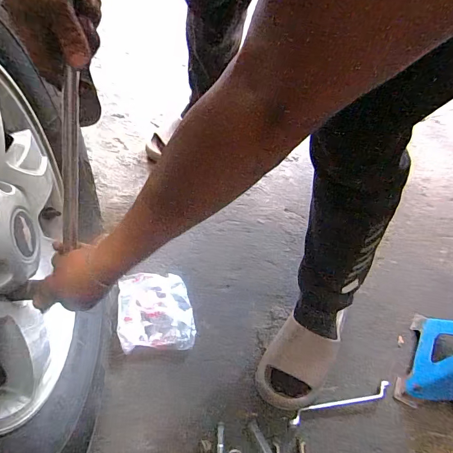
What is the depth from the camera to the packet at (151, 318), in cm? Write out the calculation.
Edge pixels: (156, 273), (156, 350)
Actual size across the line of sight: about 16.4 cm
Apparent size = 350 - 273 = 77 px
Focal length: about 350 px
Depth = focal length * actual size / apparent size = 350 * 16.4 / 77 = 74.5 cm
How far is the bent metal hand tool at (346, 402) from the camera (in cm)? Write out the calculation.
Edge pixels: (289, 422), (389, 387)
Actual size across the line of sight: about 19.8 cm
Apparent size = sqrt((389 - 289)^2 + (422 - 387)^2) = 106 px
Depth = focal length * actual size / apparent size = 350 * 19.8 / 106 = 65.4 cm
